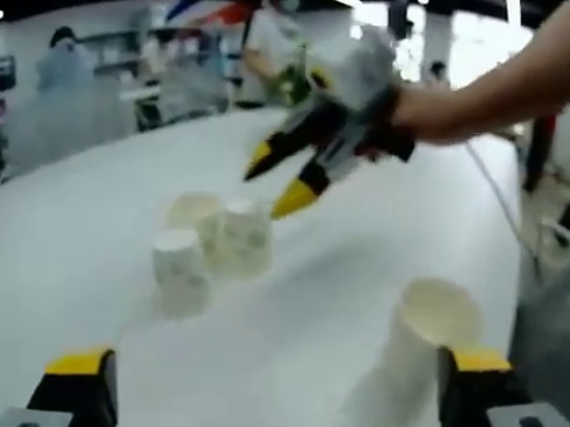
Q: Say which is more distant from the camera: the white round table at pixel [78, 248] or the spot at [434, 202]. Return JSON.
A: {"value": "spot at [434, 202]"}
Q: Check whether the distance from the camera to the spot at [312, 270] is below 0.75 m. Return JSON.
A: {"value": true}
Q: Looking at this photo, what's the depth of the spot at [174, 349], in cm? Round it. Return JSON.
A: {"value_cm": 25}
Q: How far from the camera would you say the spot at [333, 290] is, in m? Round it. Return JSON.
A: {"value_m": 0.34}
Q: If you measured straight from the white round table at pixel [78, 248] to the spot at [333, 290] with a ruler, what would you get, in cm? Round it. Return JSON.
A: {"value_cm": 39}
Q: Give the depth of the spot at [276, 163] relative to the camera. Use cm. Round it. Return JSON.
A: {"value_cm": 31}
